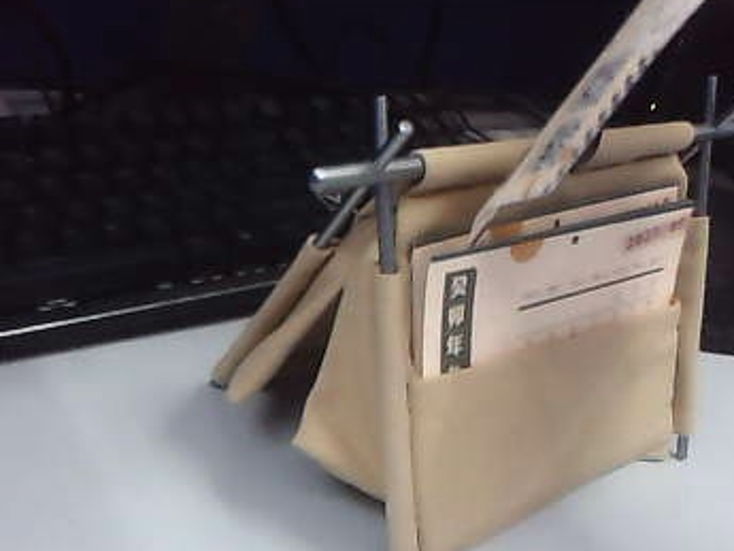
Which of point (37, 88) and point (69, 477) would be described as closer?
point (69, 477)

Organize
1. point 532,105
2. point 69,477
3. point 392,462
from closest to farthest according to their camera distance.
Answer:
point 392,462 → point 69,477 → point 532,105

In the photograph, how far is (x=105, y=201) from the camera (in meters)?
0.460

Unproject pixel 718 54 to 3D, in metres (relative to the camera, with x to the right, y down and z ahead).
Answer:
(0.269, -0.169, 0.752)

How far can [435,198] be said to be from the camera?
30.6 cm

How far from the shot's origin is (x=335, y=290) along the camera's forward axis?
0.329 m

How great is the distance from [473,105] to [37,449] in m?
0.513

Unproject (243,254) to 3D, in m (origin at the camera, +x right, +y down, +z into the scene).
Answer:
(-0.058, -0.010, 0.461)

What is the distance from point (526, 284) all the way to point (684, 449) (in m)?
0.183

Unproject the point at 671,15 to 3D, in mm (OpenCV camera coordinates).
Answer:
(81, -69, 263)

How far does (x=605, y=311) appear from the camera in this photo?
37.5 centimetres

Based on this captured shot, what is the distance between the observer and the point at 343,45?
0.656 metres

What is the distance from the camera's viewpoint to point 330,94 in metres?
0.617

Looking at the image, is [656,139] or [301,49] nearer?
[656,139]

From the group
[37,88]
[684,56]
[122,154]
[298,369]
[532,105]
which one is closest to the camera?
[298,369]

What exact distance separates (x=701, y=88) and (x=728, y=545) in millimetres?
447

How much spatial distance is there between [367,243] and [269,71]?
0.342 metres

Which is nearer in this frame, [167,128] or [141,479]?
[141,479]

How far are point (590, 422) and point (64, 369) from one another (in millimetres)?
223

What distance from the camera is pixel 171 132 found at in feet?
1.725

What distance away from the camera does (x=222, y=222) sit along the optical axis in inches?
18.64

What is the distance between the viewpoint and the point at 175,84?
1.944ft

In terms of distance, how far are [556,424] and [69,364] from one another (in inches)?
8.16
